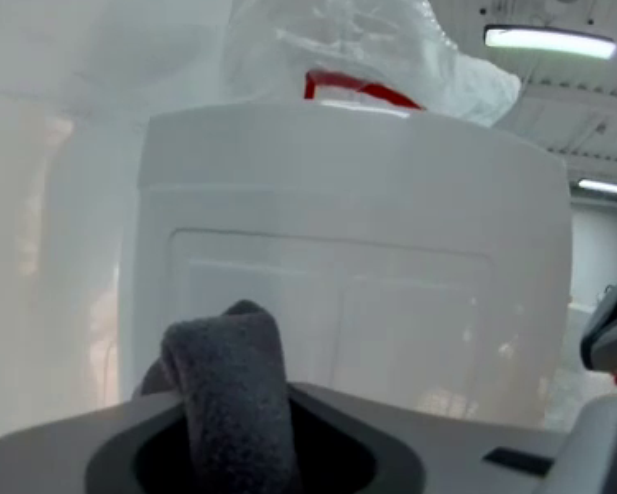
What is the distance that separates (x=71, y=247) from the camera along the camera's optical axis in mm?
258

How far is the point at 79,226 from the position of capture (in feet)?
0.89

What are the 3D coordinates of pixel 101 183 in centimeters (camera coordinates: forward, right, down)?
(29.9, -31.9, -10.7)

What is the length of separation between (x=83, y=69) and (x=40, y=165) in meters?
0.18

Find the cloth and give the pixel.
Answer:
(236,397)

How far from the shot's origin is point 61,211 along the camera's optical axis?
0.800 ft

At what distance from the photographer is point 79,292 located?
0.27m

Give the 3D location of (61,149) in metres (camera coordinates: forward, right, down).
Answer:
(0.237, -0.346, -0.153)

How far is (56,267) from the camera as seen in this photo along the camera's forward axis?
9.34 inches

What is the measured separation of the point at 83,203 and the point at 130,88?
0.23 m

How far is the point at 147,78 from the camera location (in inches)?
13.90

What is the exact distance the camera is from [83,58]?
23.8cm

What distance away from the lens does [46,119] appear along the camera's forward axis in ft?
0.69
